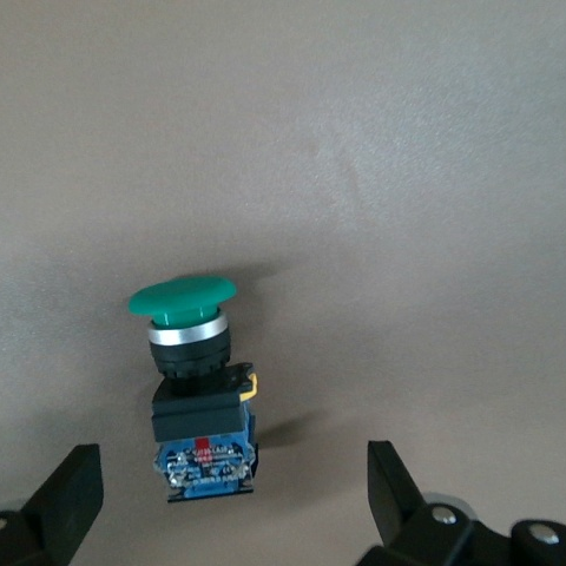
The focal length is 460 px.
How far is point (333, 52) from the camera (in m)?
0.176
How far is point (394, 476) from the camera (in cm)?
12.4
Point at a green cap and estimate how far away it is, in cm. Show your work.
Location: (179, 303)
Edges: (128, 306), (225, 299)
Span in pixels = √((225 − 128)² + (306 − 299)²) = 97 px
True span ≈ 3.6 cm
Depth = focal length × true span / span in pixels = 460 × 3.6 / 97 = 17.1 cm
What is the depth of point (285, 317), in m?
0.189
